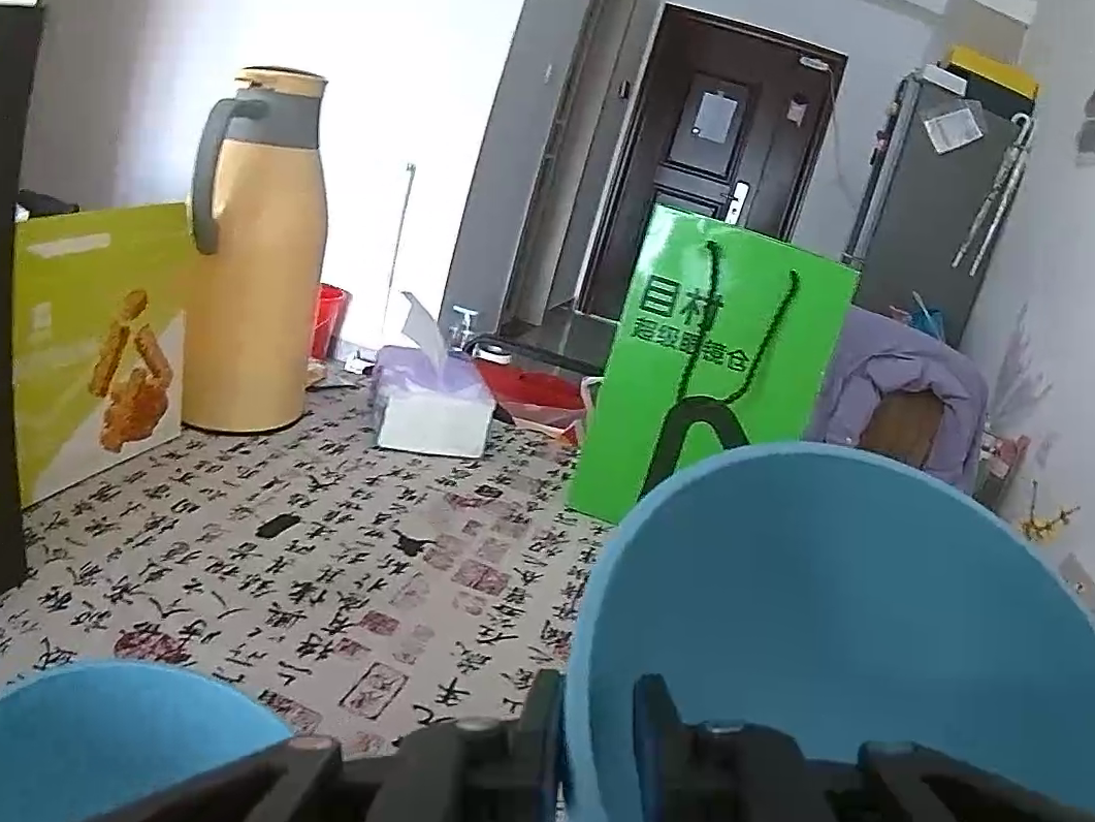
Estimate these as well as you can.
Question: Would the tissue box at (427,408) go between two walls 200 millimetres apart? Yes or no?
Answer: yes

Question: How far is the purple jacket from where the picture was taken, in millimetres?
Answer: 1273 millimetres

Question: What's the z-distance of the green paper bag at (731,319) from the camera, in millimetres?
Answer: 614 millimetres

